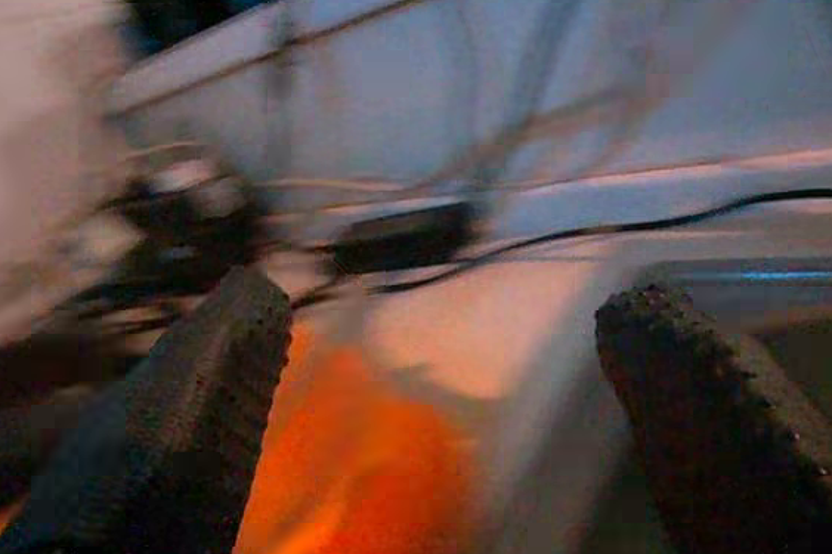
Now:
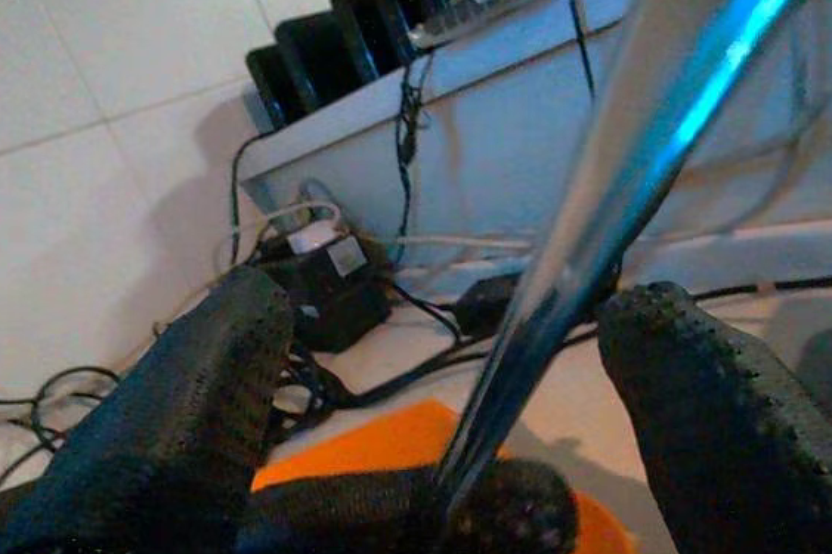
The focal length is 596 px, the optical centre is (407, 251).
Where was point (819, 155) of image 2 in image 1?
[651, 111]
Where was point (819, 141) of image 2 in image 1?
[651, 98]
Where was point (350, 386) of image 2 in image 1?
hidden
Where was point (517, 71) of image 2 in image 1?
[391, 13]
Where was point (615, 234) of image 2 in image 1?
moved
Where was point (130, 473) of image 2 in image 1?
on the gripper
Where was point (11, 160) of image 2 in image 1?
out of view
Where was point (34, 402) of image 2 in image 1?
out of view
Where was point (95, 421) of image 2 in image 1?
on the gripper
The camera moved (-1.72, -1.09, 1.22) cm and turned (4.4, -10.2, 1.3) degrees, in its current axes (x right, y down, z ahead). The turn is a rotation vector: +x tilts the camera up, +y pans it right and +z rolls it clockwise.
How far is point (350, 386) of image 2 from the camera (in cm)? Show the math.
In image 1: hidden, so can't triangulate
Depth ~ 54.0 cm
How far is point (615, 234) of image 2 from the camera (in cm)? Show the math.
In image 1: it moved, so can't triangulate
Depth ~ 6.2 cm
